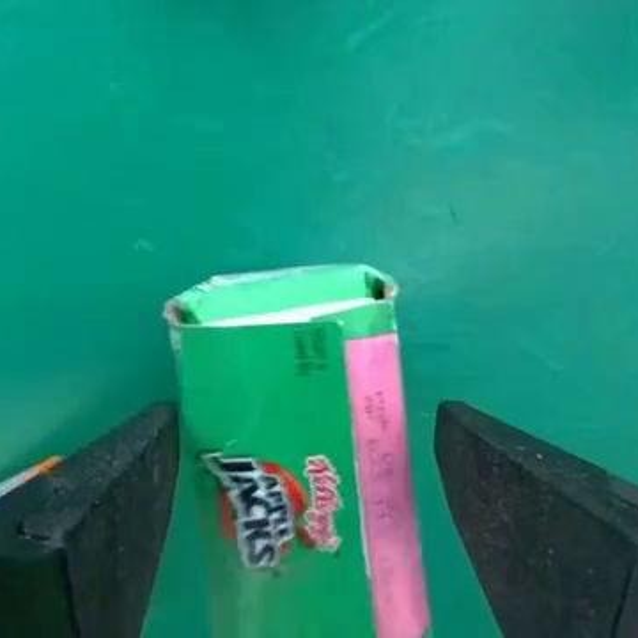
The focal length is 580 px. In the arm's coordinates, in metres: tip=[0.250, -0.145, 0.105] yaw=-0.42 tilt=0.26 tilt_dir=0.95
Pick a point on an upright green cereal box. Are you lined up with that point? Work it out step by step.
Upright green cereal box: pixel (287, 435)
Spot straight below the gripper: (309, 424)
Error right in the image ~ -0.005 m
Error up in the image ~ 0.000 m
Image right, in the arm's axes = (cos(yaw), sin(yaw)) = (cos(-0.42), sin(-0.42)) = (0.913, -0.408)
Image up, in the arm's axes = (-sin(yaw), cos(yaw)) = (0.408, 0.913)
Move = error right * image right + error up * image up = -0.005 * (0.913, -0.408) + 0.000 * (0.408, 0.913) = (-0.005, 0.002) m
Goal = tip + move = (0.250, -0.145) + (-0.005, 0.002) = (0.245, -0.143) m
Distance to move = sqrt((-0.005)**2 + 0.002**2) = 0.005 m
Lined up (within 0.02 m)? 0.005 < 0.02, so yes
